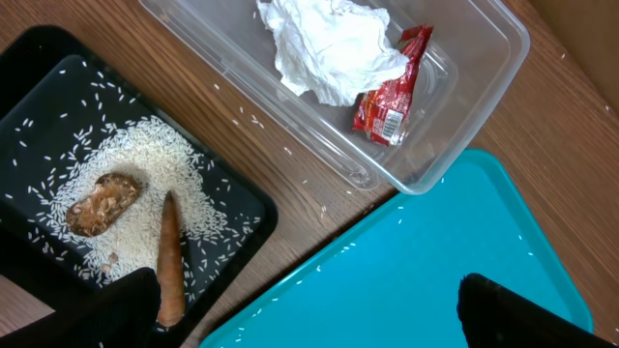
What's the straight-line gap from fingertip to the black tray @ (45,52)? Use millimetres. 343 millimetres
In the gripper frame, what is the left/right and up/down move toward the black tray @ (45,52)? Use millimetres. left 244 millimetres, then up 47 millimetres
